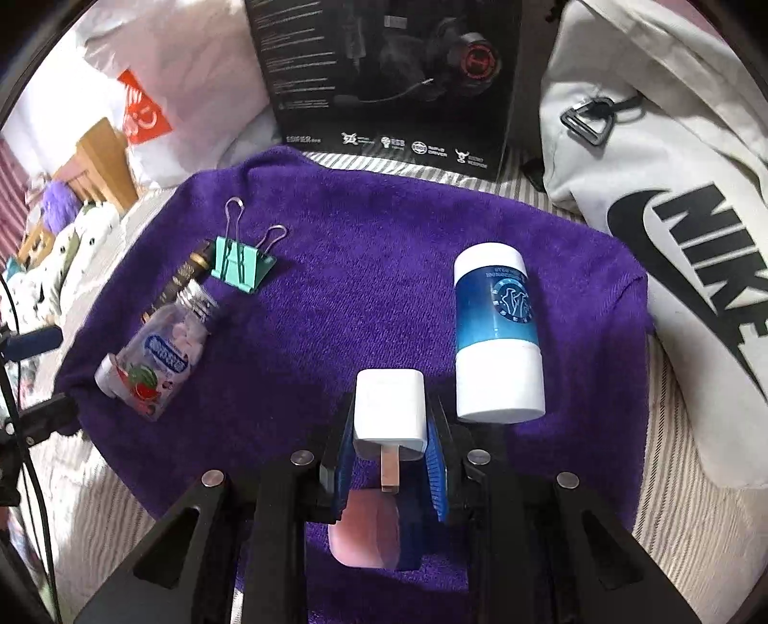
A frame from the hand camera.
1. Does the white charger measure under 4 cm across?
Yep
2. With the camera as the reference point, is the white charger farther or closer than the purple towel located at (x=358, y=291)?
Closer
